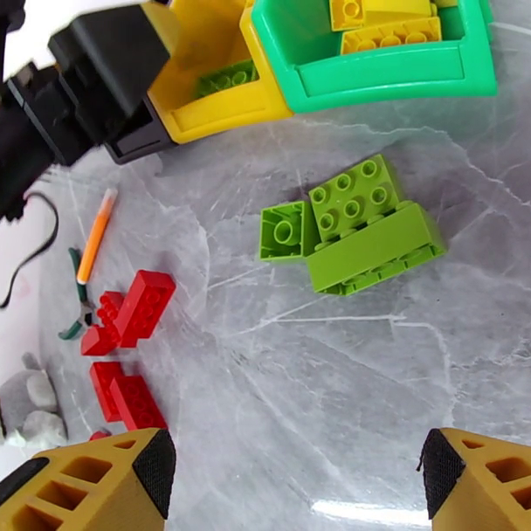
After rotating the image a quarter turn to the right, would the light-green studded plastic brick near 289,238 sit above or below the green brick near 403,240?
Above.
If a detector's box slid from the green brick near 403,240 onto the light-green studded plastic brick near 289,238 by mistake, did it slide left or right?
Left.
